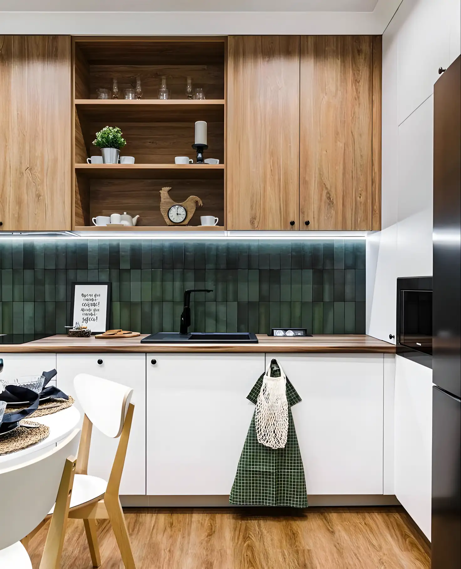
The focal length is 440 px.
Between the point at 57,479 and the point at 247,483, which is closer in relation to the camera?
the point at 57,479

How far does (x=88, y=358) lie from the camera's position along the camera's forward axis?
2350mm

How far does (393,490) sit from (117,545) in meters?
1.42

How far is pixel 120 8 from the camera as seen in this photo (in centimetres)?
247

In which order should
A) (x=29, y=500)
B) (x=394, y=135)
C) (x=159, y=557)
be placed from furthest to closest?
(x=394, y=135) → (x=159, y=557) → (x=29, y=500)

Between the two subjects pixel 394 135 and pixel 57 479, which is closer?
pixel 57 479

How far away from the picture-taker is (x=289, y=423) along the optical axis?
2301 millimetres

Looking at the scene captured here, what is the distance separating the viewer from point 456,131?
1192 mm

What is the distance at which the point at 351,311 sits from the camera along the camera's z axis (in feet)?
9.61

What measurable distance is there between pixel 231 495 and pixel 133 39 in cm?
259

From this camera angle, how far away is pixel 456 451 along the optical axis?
3.95ft

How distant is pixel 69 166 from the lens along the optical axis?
2.56 m

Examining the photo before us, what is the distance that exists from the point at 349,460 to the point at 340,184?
1.53 m

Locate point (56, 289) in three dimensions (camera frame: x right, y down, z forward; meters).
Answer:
(-1.17, 0.04, 2.95)

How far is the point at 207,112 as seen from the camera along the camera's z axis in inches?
109

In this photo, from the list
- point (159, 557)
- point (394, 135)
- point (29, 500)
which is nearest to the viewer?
point (29, 500)

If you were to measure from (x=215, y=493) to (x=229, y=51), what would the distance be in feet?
8.10

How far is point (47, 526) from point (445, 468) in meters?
1.93

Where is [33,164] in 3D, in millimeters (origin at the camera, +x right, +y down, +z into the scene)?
(-1144, -699, 2547)

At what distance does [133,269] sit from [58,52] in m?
1.35

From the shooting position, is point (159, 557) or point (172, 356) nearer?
point (159, 557)

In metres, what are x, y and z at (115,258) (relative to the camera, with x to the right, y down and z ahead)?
(-0.77, -0.17, 2.95)

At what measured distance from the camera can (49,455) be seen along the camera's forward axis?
0.96 meters
